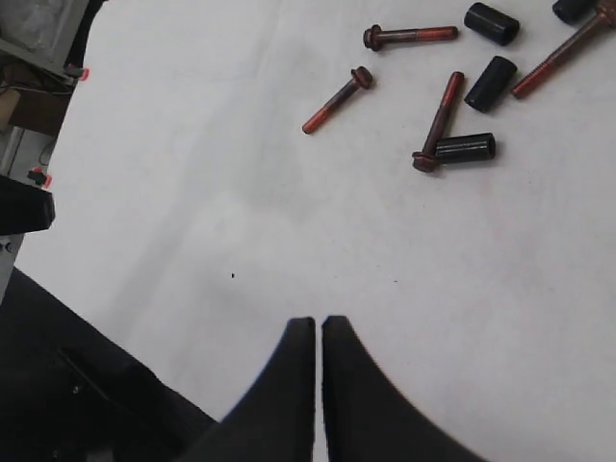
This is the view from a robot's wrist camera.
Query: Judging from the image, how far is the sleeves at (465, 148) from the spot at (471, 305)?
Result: 101 mm
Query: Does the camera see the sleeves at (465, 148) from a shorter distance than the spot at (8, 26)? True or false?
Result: true
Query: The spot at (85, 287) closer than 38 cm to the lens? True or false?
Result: false
